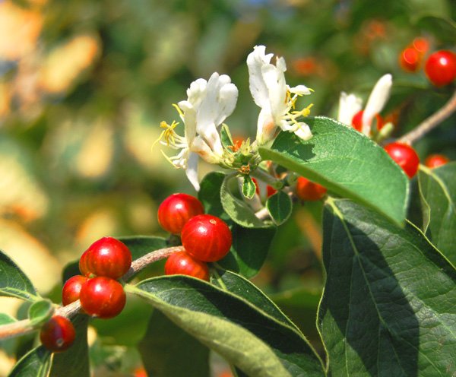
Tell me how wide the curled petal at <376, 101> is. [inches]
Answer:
About 0.1 inches.
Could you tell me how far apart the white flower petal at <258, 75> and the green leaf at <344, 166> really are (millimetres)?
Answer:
Straight line: 20 millimetres.
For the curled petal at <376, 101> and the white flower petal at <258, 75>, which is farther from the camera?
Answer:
The curled petal is more distant.
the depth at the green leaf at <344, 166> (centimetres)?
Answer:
11.2 centimetres from the camera.
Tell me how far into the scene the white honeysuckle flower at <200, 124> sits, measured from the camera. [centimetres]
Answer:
Estimated at 12.4 centimetres.
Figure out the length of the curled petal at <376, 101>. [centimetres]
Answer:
Probably 1.0 centimetres.
